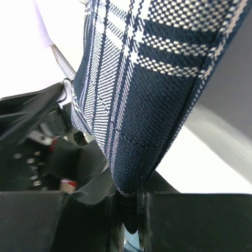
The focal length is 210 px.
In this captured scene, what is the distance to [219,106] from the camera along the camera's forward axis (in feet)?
0.45

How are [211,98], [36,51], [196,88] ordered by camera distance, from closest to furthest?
[196,88]
[211,98]
[36,51]

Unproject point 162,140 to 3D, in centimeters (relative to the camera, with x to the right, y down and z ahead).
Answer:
(1.2, 0.5, 7.0)

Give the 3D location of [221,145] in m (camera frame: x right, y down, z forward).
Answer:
(0.072, 0.015, 0.151)

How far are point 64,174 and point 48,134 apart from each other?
5.4 centimetres

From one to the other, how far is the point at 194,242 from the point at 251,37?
103mm

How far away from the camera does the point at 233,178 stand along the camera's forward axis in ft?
0.52

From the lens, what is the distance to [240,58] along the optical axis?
0.346 ft

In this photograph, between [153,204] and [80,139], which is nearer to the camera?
[153,204]

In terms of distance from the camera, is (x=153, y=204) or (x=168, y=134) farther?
(x=168, y=134)

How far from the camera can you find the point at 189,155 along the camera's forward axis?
204 mm

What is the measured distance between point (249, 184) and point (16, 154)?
22.4 centimetres

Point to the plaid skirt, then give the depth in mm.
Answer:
(144, 89), 65 mm

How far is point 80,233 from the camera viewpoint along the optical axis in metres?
0.04

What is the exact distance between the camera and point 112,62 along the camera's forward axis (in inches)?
2.97

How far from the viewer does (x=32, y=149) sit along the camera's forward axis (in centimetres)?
25.0

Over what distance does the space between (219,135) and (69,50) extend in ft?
1.49

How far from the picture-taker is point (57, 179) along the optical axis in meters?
0.26
